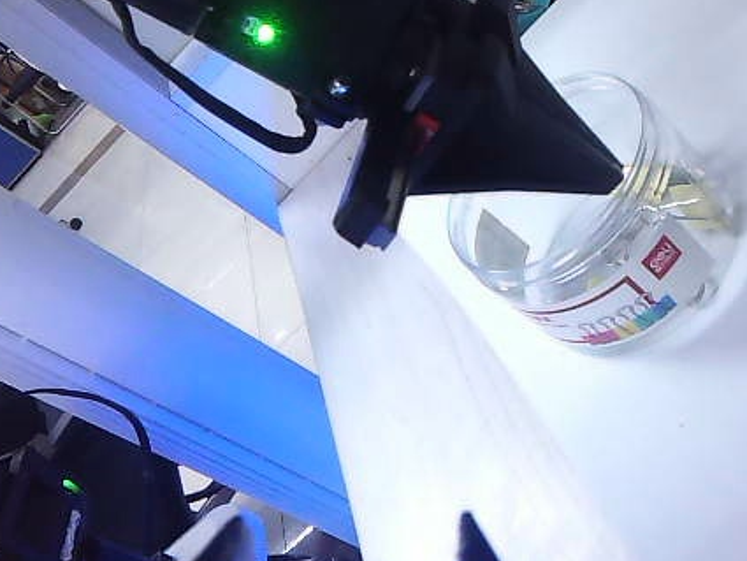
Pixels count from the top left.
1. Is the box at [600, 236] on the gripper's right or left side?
right
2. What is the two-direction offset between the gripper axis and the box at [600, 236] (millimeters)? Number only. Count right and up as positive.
(66, -77)
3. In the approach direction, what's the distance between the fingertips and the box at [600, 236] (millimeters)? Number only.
182
